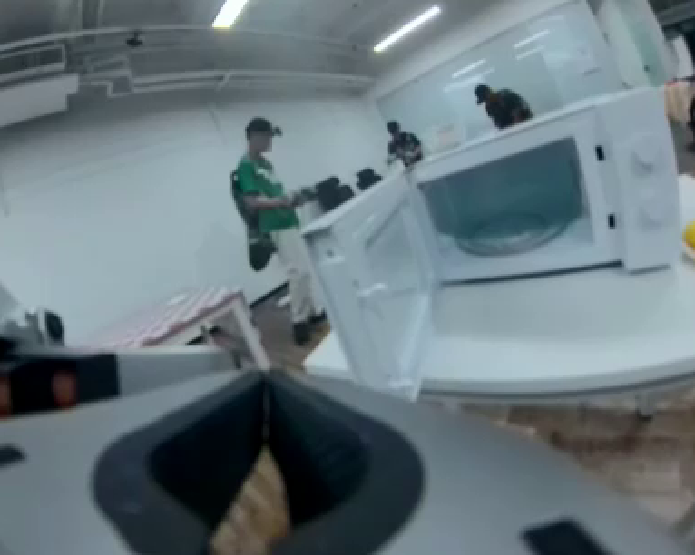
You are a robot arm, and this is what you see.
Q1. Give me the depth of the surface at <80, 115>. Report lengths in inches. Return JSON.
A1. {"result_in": 65.8}

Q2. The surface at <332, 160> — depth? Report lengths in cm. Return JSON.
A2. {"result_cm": 431.8}

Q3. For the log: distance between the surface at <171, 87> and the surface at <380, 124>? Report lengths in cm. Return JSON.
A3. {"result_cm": 441.4}

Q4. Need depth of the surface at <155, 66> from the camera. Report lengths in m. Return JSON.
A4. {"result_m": 2.032}

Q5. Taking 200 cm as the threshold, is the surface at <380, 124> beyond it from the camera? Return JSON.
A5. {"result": true}

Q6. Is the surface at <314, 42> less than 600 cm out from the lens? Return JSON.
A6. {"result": true}

